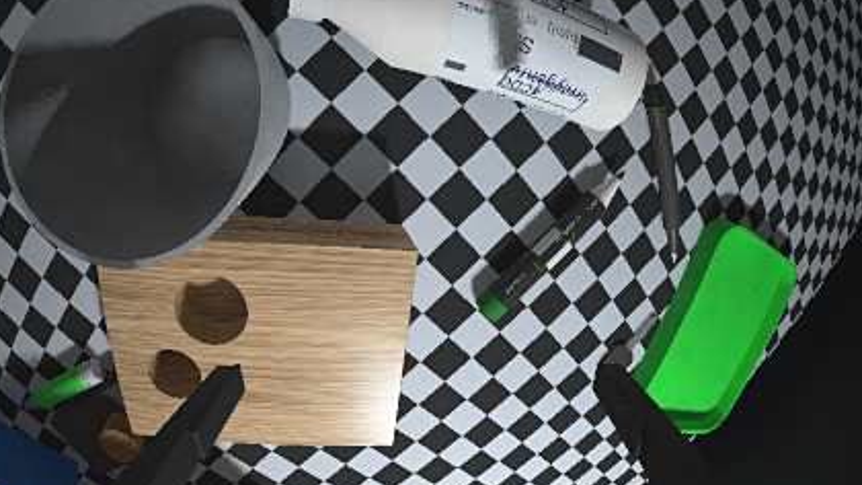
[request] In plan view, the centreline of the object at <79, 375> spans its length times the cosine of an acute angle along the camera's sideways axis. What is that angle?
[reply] 20 degrees
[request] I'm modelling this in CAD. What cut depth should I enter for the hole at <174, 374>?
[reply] 26 mm
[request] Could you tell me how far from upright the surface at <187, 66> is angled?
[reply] 90 degrees
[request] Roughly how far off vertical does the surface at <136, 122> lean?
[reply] 5 degrees
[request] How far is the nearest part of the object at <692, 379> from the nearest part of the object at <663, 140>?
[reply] 22 mm
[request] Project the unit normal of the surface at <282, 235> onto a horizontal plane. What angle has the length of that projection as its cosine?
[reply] 1 degree
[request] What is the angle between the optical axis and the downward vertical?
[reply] 22 degrees
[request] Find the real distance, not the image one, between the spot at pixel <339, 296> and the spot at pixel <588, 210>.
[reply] 139 mm
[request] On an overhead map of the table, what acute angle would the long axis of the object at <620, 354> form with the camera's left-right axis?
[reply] 48 degrees
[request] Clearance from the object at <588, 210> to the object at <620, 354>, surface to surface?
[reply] 94 mm
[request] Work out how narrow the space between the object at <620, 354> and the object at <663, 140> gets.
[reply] 42 mm
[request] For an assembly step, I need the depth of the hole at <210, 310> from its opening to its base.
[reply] 22 mm
